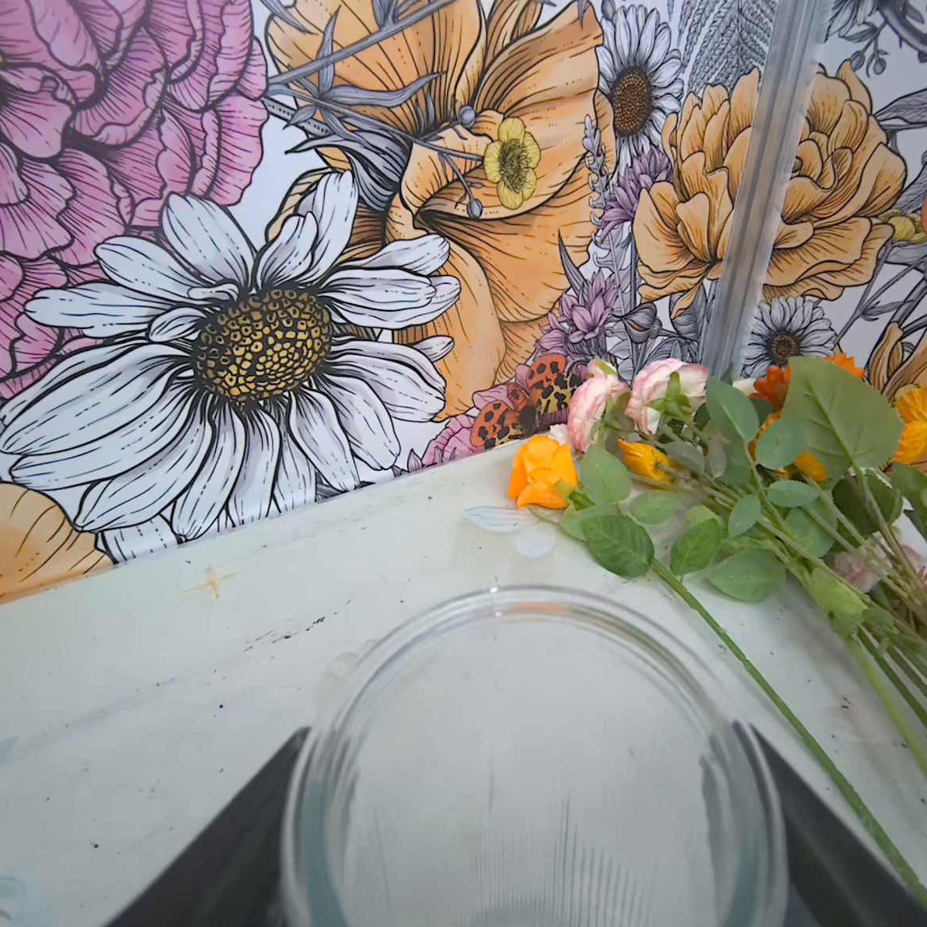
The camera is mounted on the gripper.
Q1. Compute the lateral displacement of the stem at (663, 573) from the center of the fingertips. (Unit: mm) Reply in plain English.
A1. Looks like 99 millimetres right.

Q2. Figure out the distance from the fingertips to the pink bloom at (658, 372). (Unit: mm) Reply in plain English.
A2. 406 millimetres in a straight line.

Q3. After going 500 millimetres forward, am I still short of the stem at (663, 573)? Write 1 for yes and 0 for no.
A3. 0

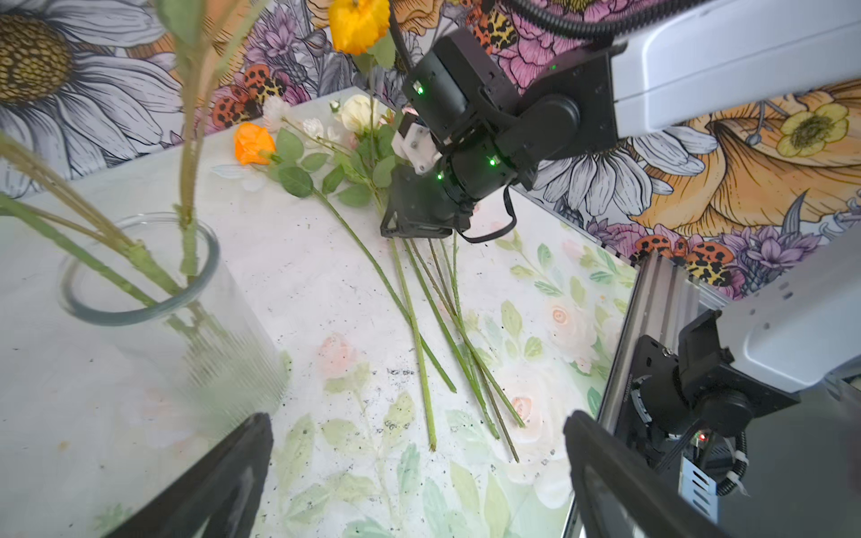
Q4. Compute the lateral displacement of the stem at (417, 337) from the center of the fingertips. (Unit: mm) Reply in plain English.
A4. Looks like 5 millimetres left.

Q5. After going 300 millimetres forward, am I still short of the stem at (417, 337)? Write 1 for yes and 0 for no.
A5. 0

